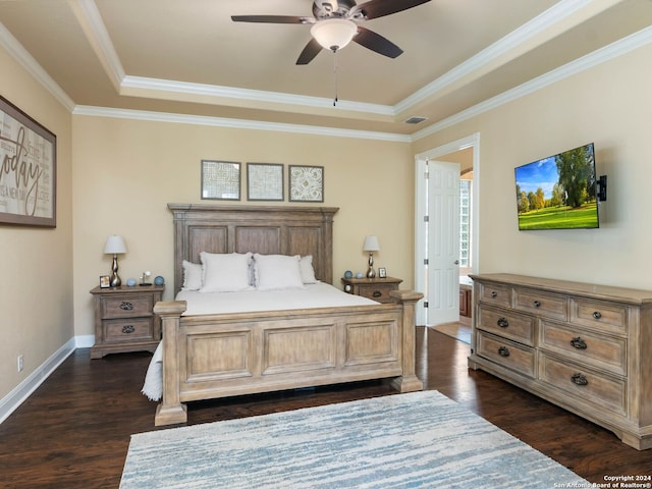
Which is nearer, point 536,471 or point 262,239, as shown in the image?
point 536,471

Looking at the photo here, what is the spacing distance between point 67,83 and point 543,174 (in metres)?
4.43

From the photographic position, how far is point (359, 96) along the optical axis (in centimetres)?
467

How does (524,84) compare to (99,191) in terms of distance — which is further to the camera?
(99,191)

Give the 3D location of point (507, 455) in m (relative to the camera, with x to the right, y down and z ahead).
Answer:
(1.07, 1.24, 2.30)

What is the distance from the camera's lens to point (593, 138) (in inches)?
125

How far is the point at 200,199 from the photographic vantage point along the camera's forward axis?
193 inches

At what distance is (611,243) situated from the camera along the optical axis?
302cm

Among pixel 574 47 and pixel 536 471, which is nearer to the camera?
pixel 536 471

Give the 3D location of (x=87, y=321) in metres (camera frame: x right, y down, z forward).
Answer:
(-2.78, 0.89, 4.56)

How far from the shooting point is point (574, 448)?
7.89 feet

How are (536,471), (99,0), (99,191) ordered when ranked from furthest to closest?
(99,191) > (99,0) > (536,471)

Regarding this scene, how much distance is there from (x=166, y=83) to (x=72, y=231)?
2.00m

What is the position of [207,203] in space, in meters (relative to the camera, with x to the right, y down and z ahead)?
(-1.49, -0.52, 4.91)

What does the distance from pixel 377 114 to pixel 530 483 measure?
13.8 ft

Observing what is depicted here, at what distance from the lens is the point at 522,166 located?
3.62m

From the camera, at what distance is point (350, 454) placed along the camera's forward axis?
231 cm

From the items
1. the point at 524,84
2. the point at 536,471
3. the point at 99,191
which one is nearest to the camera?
the point at 536,471

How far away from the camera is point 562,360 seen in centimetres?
293

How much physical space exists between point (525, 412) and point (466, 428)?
602 millimetres

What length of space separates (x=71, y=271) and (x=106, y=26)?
270 centimetres

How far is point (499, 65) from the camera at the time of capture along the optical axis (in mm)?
3379

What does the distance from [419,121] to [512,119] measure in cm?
131
